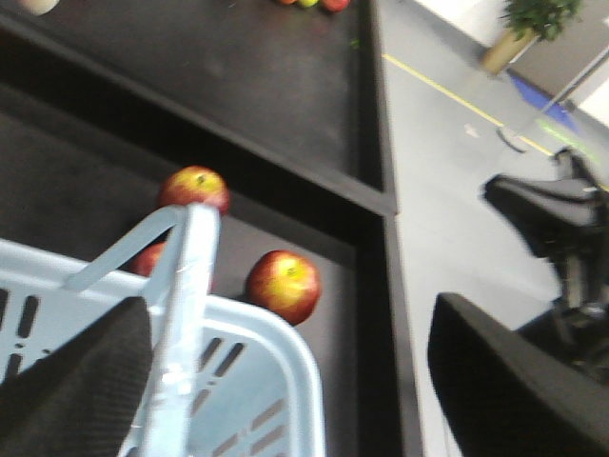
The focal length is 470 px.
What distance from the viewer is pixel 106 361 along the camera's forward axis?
0.285ft

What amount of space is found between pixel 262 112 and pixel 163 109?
0.829 ft

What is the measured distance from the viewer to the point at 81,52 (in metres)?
0.549

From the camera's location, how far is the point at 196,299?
0.180 metres

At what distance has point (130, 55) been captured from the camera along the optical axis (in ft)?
2.351

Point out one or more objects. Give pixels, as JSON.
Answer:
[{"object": "hoop handle", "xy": [186, 287]}]

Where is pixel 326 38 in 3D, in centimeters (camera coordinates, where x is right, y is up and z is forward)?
(9.1, 41.8, 116.2)

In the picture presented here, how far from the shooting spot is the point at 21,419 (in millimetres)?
65

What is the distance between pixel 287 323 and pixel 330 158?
38.8cm

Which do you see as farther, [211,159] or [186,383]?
[211,159]

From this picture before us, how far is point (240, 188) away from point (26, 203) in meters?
0.250

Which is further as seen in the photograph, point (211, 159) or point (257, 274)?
point (211, 159)

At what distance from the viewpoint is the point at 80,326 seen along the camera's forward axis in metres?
0.301

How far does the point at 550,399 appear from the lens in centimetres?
7.2

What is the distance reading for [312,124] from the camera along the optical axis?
84.4 centimetres

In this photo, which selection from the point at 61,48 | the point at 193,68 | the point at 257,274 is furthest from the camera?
the point at 193,68

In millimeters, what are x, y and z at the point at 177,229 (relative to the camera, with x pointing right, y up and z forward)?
(-51, -10, 215)

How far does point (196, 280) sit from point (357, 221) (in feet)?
1.545
